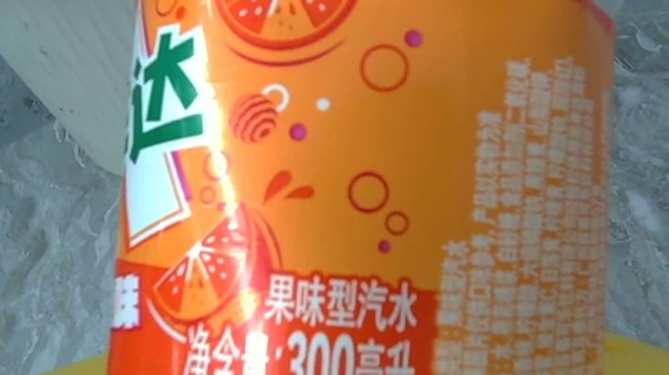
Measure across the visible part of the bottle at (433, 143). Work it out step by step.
Actual size: about 5.4 cm
Endpoints: (128, 140), (607, 145)
Size in pixels = sqrt((607 - 128)^2 + (145 - 140)^2) = 479 px
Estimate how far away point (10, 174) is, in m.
0.494
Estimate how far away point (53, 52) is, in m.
0.356
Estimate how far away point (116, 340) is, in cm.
6.2
